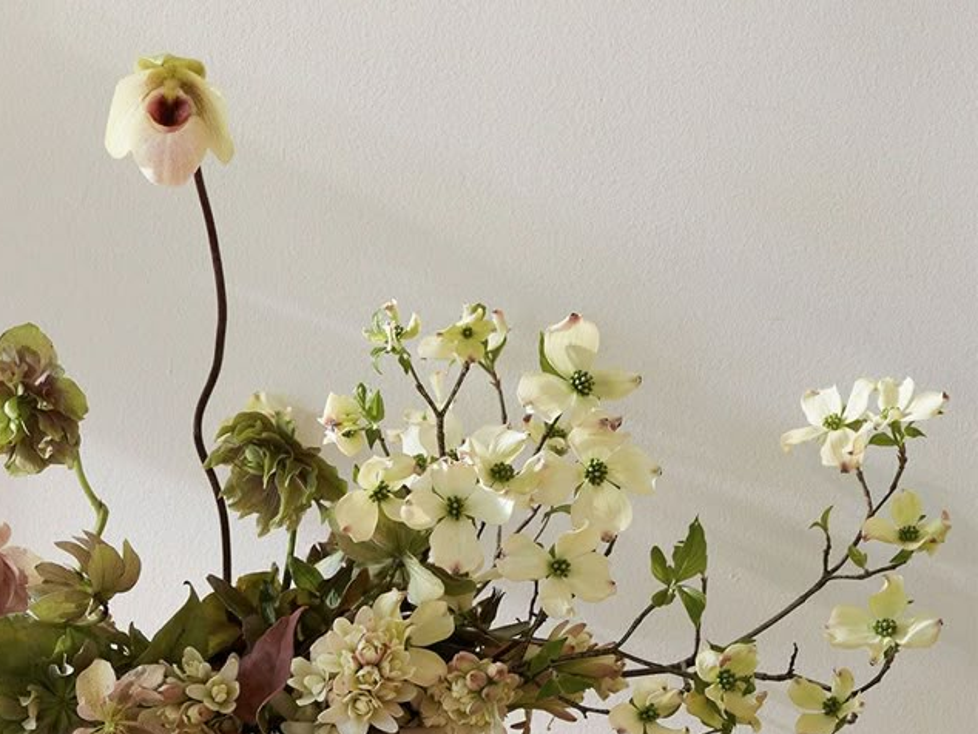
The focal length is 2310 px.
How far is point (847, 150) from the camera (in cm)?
174.1
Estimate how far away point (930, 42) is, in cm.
173.7
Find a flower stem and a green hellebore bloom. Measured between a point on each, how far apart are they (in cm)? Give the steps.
Flower stem: at (215, 378), depth ≈ 130.4 cm
Green hellebore bloom: at (19, 404), depth ≈ 128.4 cm
Offset across the image ≈ 10.9 cm
Depth offset = 130.4 - 128.4 = 2.0 cm
Straight-line distance = sqrt(offset across the image^2 + depth offset^2) = sqrt(10.9^2 + 2.0^2) = 11.1 cm
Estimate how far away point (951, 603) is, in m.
1.74
